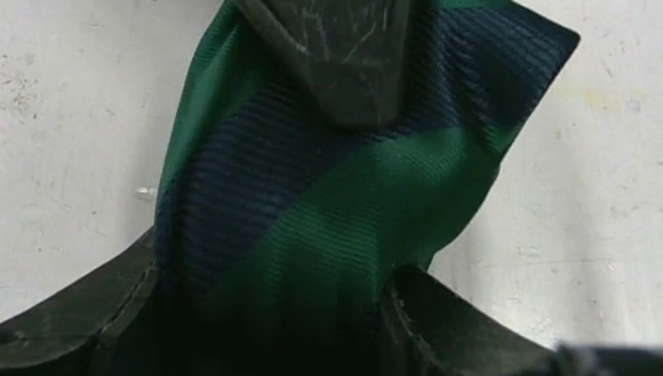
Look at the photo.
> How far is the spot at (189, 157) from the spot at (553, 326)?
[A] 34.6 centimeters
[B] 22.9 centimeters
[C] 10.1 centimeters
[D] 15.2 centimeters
C
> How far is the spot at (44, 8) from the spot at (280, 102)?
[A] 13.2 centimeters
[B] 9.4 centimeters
B
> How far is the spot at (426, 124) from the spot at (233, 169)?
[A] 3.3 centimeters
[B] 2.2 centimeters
A
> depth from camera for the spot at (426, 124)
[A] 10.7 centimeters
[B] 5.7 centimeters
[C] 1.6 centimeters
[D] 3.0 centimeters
A
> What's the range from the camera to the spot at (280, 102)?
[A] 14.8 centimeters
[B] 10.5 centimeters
B
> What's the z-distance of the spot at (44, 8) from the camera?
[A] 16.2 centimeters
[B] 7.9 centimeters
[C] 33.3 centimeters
A
